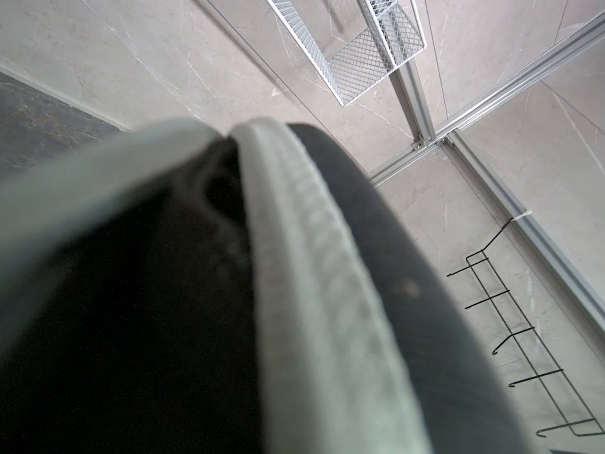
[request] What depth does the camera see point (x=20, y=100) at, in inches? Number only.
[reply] 11.4
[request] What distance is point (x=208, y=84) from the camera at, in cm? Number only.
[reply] 40.9
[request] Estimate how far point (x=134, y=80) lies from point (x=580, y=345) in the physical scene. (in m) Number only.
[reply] 0.913
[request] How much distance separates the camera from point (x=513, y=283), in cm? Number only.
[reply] 59.4
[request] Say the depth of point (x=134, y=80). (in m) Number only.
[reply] 0.360
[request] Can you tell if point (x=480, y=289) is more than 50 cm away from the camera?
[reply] yes
